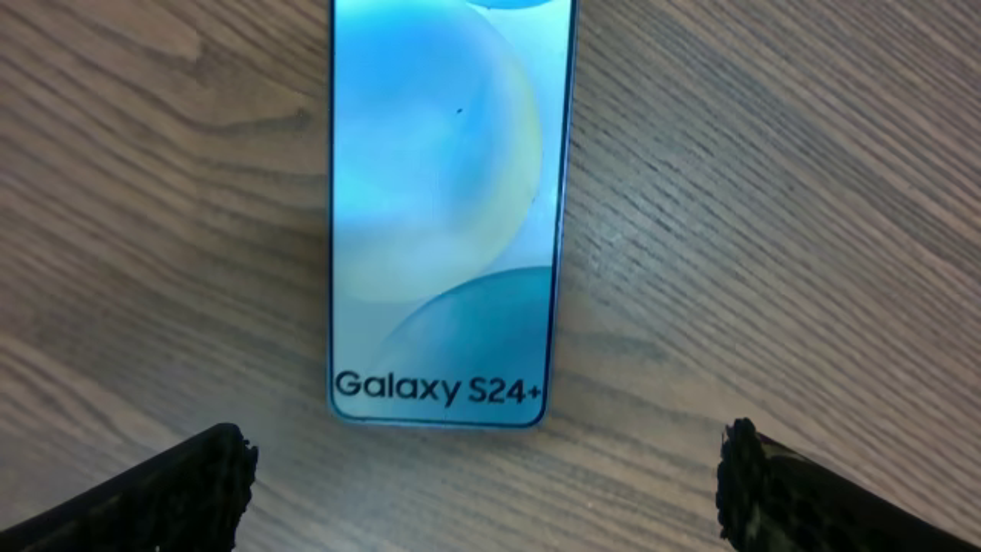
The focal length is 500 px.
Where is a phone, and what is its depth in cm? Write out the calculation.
Location: (451, 83)
Opposite edges: (329, 209), (562, 214)
Apparent span = sqrt((562 - 329)^2 + (214 - 209)^2) = 233 px
Actual span: about 7.6 cm
Depth = focal length * actual span / apparent span = 500 * 7.6 / 233 = 16.3 cm
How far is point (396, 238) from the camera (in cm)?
16.3
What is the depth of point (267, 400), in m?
0.182
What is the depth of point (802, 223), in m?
0.176
